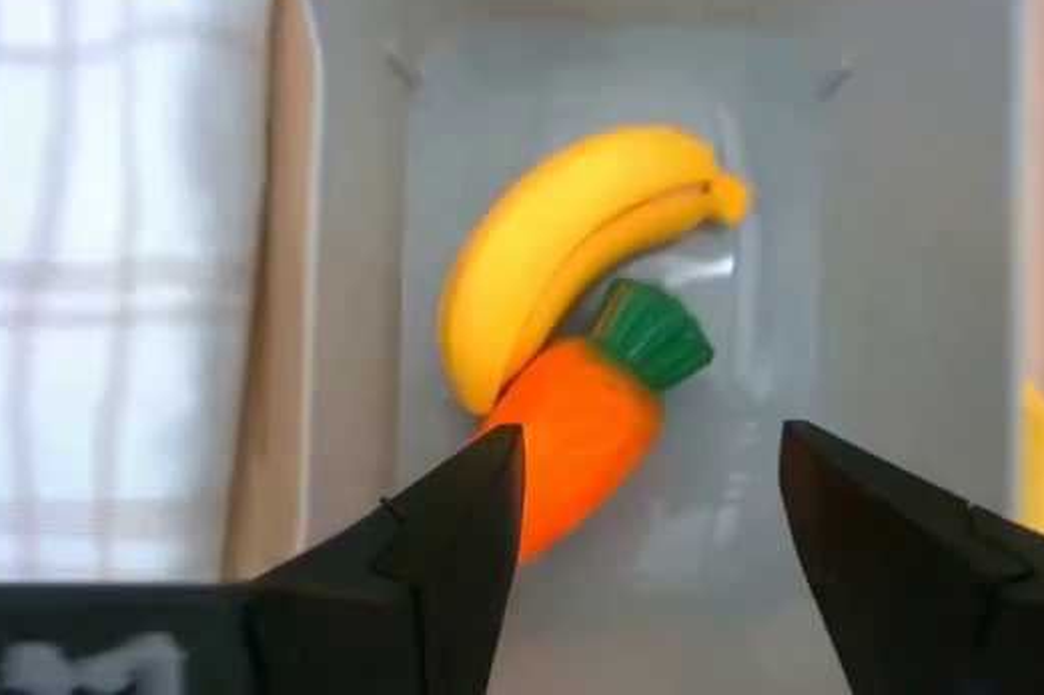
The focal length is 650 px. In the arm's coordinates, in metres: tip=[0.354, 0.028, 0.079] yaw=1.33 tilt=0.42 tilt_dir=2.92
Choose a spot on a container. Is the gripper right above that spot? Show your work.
Container: pixel (840, 75)
Spot straight below the gripper: (635, 428)
Offset right in the image ≈ 0.065 m
Offset up in the image ≈ 0.105 m
Image right, in the arm's axes = (cos(yaw), sin(yaw)) = (cos(1.33), sin(1.33)) = (0.238, 0.971)
Image up, in the arm's axes = (-sin(yaw), cos(yaw)) = (-0.971, 0.238)
Move = offset right × image right + offset up × image up = 0.065 × (0.238, 0.971) + 0.105 × (-0.971, 0.238) = (-0.086, 0.088) m
Target = tip + move = (0.354, 0.028) + (-0.086, 0.088) = (0.268, 0.116) m
Length of the move = √((-0.086)² + 0.088²) = 0.123 m
Lined up (within 0.02 m)? 0.123 ≥ 0.02, so no
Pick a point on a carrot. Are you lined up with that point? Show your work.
Carrot: pixel (582, 397)
Spot straight below the gripper: (635, 428)
Offset right in the image ≈ -0.013 m
Offset up in the image ≈ 0.007 m
Image right, in the arm's axes = (cos(yaw), sin(yaw)) = (cos(1.33), sin(1.33)) = (0.238, 0.971)
Image up, in the arm's axes = (-sin(yaw), cos(yaw)) = (-0.971, 0.238)
Move = offset right × image right + offset up × image up = -0.013 × (0.238, 0.971) + 0.007 × (-0.971, 0.238) = (-0.010, -0.011) m
Target = tip + move = (0.354, 0.028) + (-0.010, -0.011) = (0.344, 0.017) m
Length of the move = √((-0.010)² + (-0.011)²) = 0.015 m
Lined up (within 0.02 m)? 0.015 < 0.02, so yes
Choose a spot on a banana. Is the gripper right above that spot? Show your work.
Banana: pixel (618, 195)
Spot straight below the gripper: (635, 428)
Offset right in the image ≈ -0.004 m
Offset up in the image ≈ 0.058 m
Image right, in the arm's axes = (cos(yaw), sin(yaw)) = (cos(1.33), sin(1.33)) = (0.238, 0.971)
Image up, in the arm's axes = (-sin(yaw), cos(yaw)) = (-0.971, 0.238)
Move = offset right × image right + offset up × image up = -0.004 × (0.238, 0.971) + 0.058 × (-0.971, 0.238) = (-0.057, 0.010) m
Target = tip + move = (0.354, 0.028) + (-0.057, 0.010) = (0.297, 0.038) m
Length of the move = √((-0.057)² + 0.010²) = 0.058 m
Lined up (within 0.02 m)? 0.058 ≥ 0.02, so no
